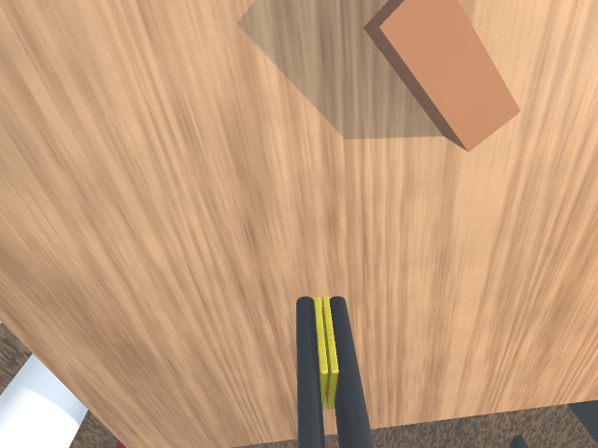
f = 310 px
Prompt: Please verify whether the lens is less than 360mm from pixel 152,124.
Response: yes

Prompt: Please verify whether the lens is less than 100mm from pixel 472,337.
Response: no

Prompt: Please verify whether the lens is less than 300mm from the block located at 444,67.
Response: yes

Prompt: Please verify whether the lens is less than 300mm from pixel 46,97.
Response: yes

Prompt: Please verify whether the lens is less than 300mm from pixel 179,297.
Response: yes

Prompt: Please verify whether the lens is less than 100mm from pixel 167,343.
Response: no

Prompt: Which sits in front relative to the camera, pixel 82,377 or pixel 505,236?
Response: pixel 505,236

